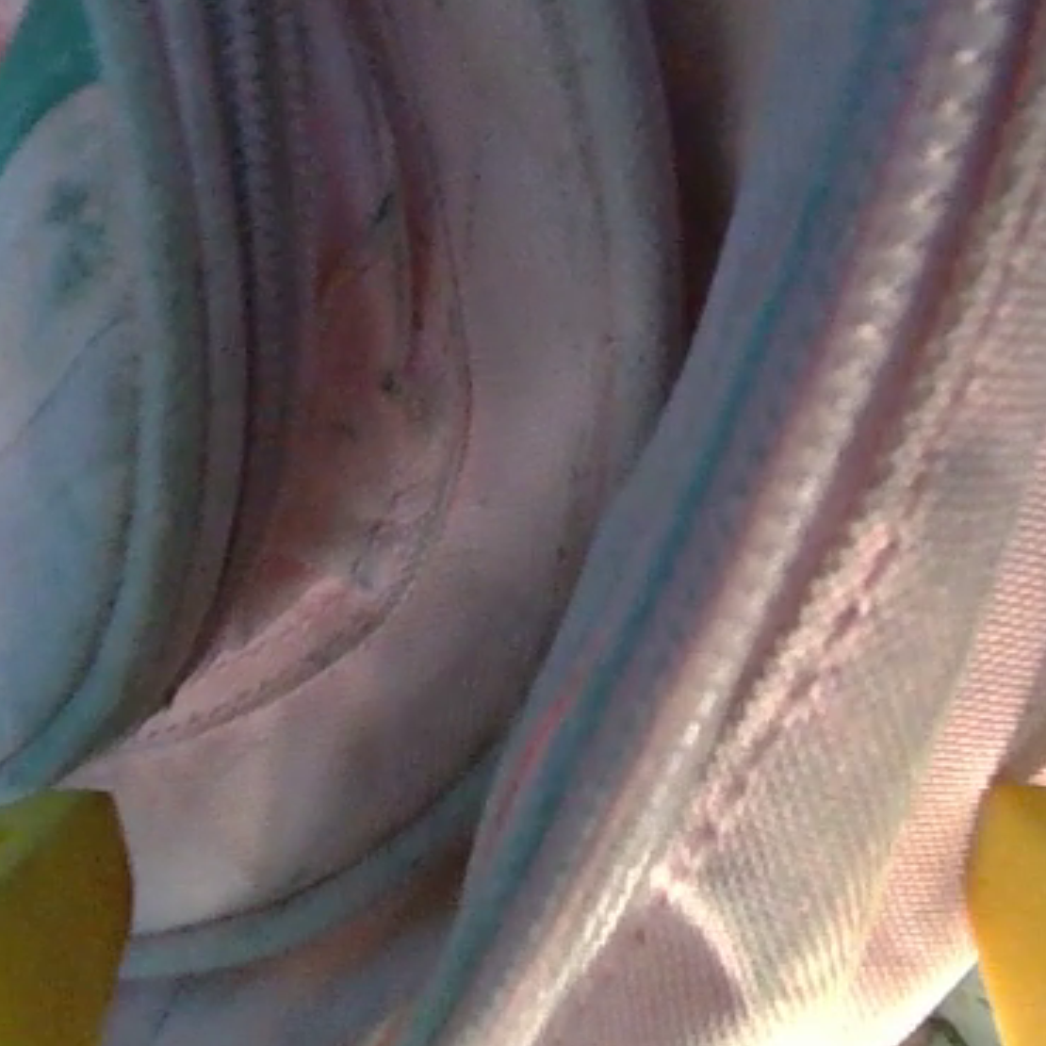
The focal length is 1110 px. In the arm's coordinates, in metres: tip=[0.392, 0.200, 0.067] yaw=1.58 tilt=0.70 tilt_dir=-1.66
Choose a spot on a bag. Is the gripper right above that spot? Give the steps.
Bag: pixel (753, 679)
Where the gripper would land: (546, 846)
Offset right in the image ≈ 0.016 m
Offset up in the image ≈ 0.023 m
Image right, in the arm's axes = (cos(yaw), sin(yaw)) = (cos(1.58), sin(1.58)) = (-0.009, 1.000)
Image up, in the arm's axes = (-sin(yaw), cos(yaw)) = (-1.000, -0.009)
Move = offset right × image right + offset up × image up = 0.016 × (-0.009, 1.000) + 0.023 × (-1.000, -0.009) = (-0.023, 0.016) m
Target = tip + move = (0.392, 0.200) + (-0.023, 0.016) = (0.369, 0.216) m
Length of the move = √((-0.023)² + 0.016²) = 0.028 m
Lined up (within 0.02 m)? 0.028 ≥ 0.02, so no
